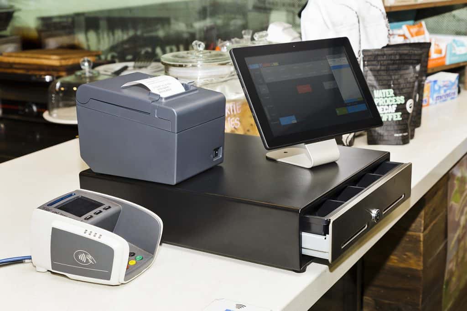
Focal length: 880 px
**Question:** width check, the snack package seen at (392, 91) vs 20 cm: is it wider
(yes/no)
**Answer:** no

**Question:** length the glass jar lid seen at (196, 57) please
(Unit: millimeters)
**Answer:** 161 mm

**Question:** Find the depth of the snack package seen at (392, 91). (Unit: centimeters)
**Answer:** 212.0 cm

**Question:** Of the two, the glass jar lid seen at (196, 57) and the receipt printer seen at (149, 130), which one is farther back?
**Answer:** the glass jar lid

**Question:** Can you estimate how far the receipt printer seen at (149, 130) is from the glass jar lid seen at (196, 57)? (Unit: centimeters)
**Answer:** 53.6 cm

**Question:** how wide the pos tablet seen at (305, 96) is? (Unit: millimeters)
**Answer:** 284 mm

